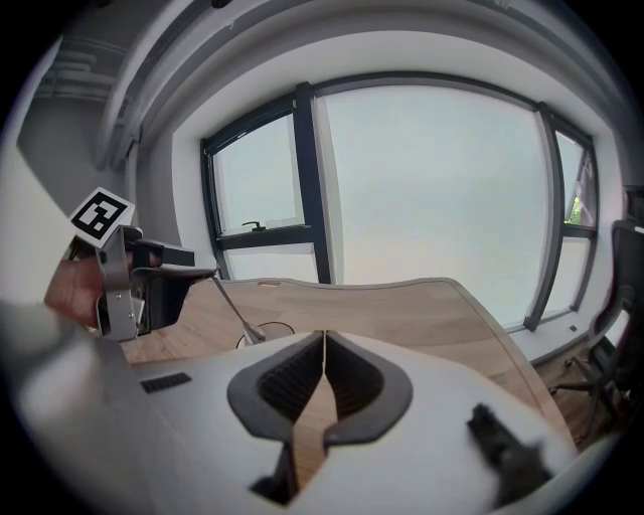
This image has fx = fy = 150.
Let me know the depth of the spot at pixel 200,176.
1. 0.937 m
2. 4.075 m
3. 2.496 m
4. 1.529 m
1.

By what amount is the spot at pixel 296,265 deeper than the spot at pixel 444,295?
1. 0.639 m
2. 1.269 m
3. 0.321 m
1.

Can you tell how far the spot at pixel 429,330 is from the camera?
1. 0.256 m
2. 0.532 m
1.

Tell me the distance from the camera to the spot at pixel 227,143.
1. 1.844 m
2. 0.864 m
2.

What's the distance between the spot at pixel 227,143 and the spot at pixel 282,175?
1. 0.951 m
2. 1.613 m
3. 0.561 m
3.

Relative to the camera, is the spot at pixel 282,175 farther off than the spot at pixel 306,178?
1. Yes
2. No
1.

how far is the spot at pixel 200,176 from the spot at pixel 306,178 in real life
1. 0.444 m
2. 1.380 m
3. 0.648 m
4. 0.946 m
4.

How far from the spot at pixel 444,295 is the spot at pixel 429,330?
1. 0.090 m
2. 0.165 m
2.

